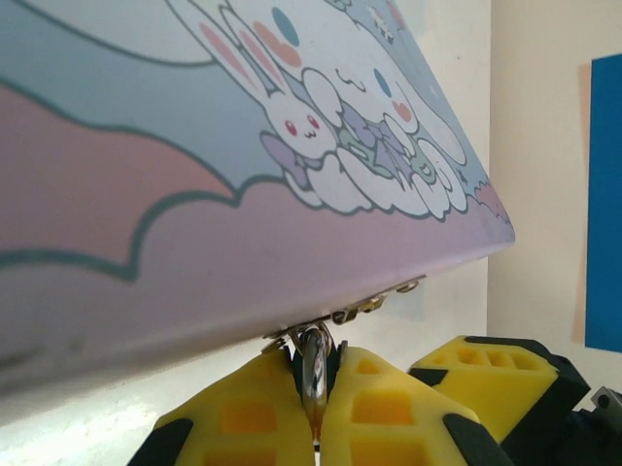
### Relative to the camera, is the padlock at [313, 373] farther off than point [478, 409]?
No.

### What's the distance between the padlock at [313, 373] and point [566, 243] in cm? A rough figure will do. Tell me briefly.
62 cm or so.

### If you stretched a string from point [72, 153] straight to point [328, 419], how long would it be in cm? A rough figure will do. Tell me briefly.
approx 5 cm

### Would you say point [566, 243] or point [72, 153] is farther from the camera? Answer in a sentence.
Point [566, 243] is the farther one.

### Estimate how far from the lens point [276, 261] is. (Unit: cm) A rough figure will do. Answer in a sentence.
Point [276, 261] sits about 6 cm away.

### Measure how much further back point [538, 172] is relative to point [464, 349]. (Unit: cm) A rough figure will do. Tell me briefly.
by 40 cm

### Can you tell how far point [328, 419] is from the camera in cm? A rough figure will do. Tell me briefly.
Approximately 6 cm.

